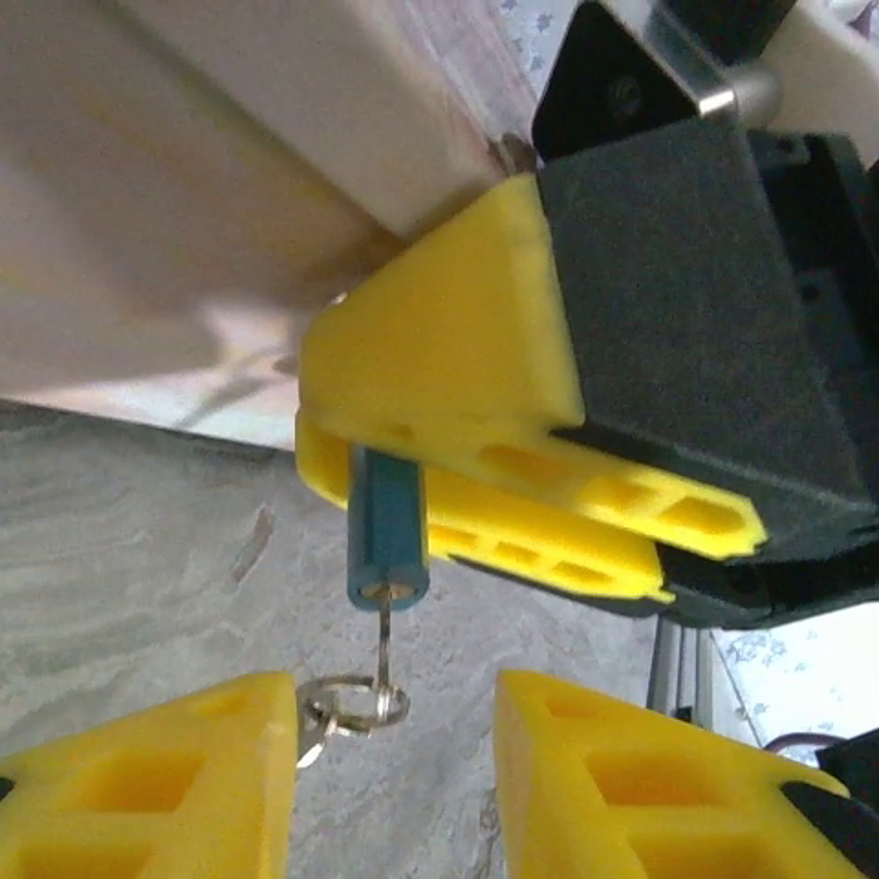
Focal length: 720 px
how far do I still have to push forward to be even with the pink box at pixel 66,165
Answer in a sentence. Counting only the direction the gripper points, the pink box at pixel 66,165 is ahead of the jaw tips by 11 mm.
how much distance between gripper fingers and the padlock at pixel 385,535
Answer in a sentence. From the fingertips, the distance to the padlock at pixel 385,535 comes to 23 mm.
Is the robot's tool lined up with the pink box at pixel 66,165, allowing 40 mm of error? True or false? false
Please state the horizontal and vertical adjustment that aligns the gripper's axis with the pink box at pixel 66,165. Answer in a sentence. To line the gripper up with the pink box at pixel 66,165 in its own frame, it should move 35 mm to the left and 65 mm up.
